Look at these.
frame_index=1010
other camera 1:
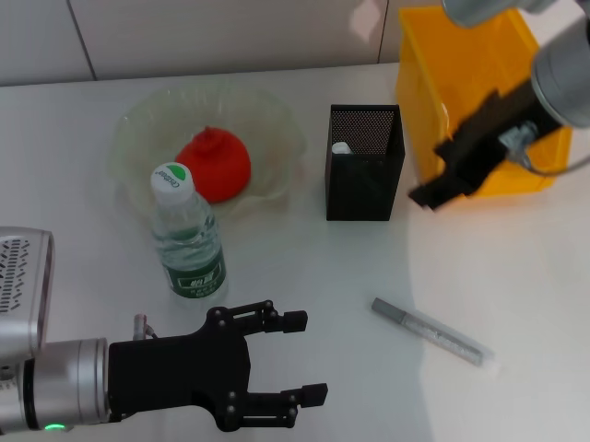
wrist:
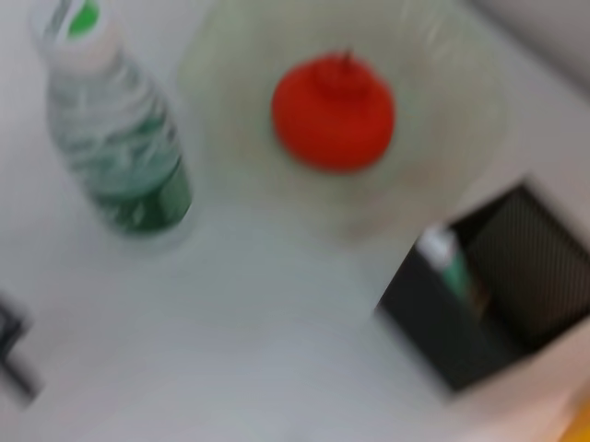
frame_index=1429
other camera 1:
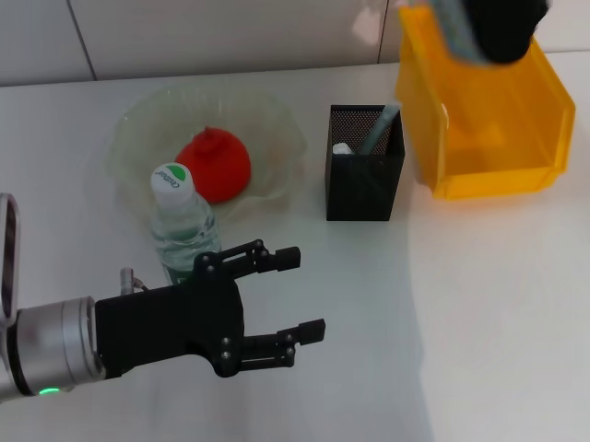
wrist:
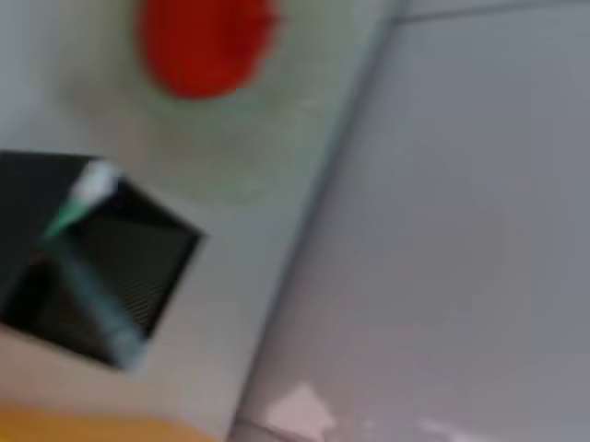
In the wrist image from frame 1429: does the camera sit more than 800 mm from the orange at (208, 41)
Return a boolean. false
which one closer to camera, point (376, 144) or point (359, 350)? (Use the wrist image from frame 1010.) point (359, 350)
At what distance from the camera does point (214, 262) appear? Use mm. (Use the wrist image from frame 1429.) 409
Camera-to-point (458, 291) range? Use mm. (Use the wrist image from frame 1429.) 425
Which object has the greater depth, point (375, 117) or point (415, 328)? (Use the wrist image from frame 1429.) point (375, 117)
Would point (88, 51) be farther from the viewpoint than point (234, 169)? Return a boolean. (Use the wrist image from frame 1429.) false
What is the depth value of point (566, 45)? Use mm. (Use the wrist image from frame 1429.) 467
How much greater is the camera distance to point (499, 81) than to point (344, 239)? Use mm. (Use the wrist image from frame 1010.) 96
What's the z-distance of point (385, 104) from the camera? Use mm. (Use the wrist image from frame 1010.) 424
